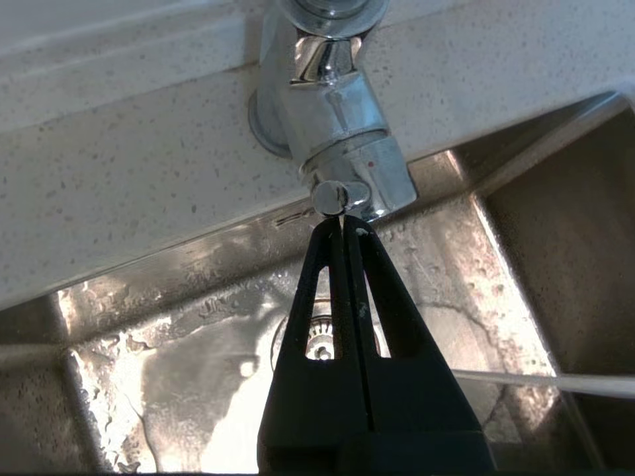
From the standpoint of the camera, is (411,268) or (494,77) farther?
(411,268)

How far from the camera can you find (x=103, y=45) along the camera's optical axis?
25.4 centimetres

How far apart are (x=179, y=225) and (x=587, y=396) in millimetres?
455

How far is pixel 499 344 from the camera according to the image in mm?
476

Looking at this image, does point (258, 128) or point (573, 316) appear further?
point (573, 316)

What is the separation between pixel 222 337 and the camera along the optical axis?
434 millimetres

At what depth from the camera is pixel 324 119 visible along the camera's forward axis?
0.178 metres

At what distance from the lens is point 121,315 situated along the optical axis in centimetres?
41.9

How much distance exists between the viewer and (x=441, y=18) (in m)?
0.326

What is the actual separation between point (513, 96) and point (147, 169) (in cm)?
25.5

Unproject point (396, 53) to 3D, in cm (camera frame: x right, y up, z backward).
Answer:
(5.5, 13.0, -30.6)

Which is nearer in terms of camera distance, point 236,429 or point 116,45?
point 116,45

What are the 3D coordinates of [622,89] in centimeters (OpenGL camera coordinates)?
(23.1, 11.3, -33.0)

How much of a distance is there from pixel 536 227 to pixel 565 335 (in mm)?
119

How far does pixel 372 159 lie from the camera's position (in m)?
0.177

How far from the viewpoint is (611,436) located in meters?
0.440

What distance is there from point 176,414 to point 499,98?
1.299ft

